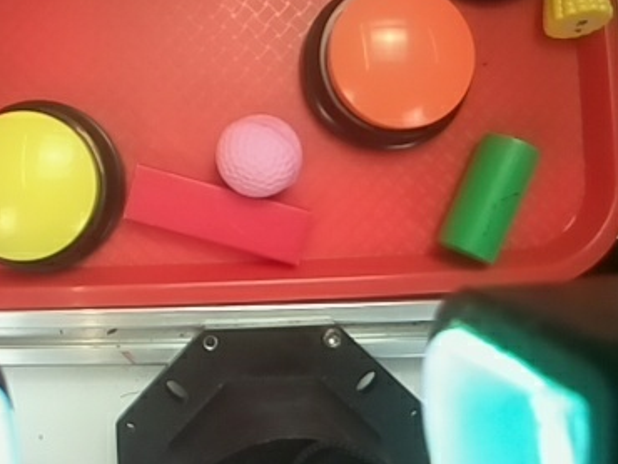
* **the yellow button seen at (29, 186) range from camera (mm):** 241
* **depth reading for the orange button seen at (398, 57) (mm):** 262
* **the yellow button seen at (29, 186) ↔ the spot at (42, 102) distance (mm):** 47
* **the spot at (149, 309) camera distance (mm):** 280
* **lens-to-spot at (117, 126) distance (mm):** 276
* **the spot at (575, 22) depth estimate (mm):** 294
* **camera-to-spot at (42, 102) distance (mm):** 256
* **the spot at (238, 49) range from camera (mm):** 283
